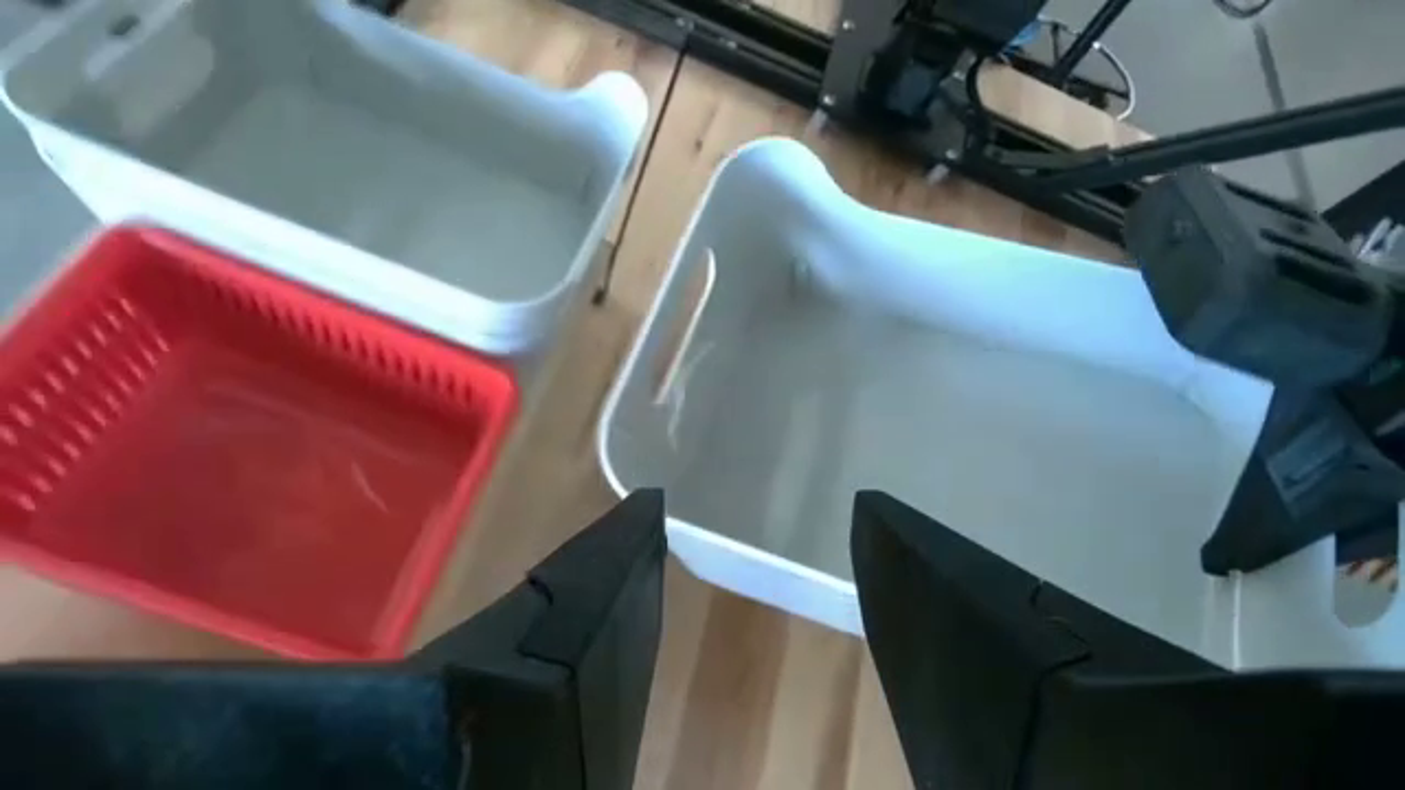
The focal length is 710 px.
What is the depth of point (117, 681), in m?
0.034
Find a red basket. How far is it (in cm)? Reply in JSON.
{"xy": [251, 437], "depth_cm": 31.4}
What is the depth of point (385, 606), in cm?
30.4
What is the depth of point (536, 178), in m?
0.379
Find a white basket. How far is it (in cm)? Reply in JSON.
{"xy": [271, 123], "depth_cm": 34.7}
